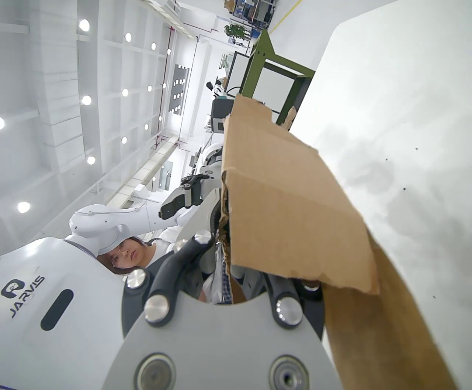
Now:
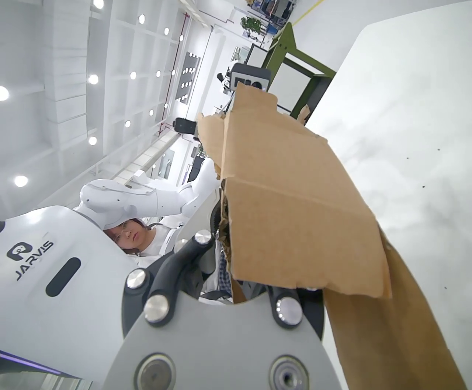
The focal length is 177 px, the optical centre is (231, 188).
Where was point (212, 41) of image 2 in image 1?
[199, 51]
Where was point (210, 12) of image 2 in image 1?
[194, 23]
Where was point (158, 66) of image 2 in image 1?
[149, 81]
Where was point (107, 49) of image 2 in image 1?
[97, 69]
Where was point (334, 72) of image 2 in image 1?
[313, 71]
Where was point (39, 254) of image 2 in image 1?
[31, 290]
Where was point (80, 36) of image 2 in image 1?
[69, 59]
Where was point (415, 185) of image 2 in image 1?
[396, 188]
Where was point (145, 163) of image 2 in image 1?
[145, 176]
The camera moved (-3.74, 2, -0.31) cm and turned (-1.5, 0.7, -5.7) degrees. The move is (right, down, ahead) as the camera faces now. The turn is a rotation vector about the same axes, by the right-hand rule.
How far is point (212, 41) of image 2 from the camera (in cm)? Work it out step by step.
In image 1: (199, 51)
Lens distortion: too large to triangulate
Depth ≈ 542.3 cm
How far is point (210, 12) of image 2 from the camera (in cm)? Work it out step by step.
In image 1: (194, 23)
Lens distortion: too large to triangulate
Depth ≈ 505.3 cm
